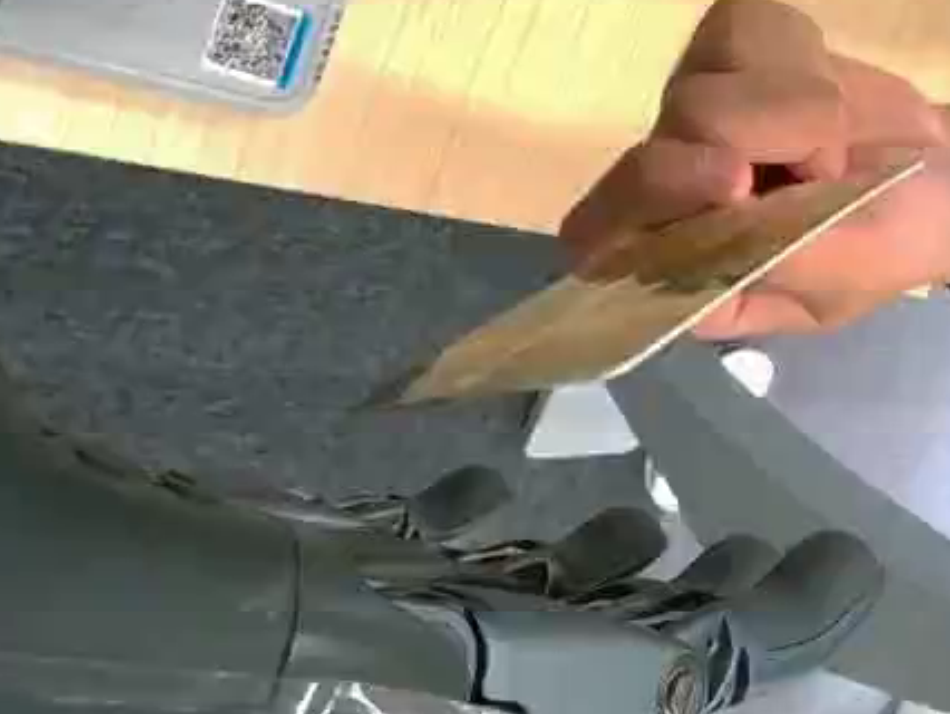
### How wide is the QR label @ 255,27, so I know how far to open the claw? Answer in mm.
About 22 millimeters.

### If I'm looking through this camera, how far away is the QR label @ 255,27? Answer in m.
It's about 0.258 meters away.

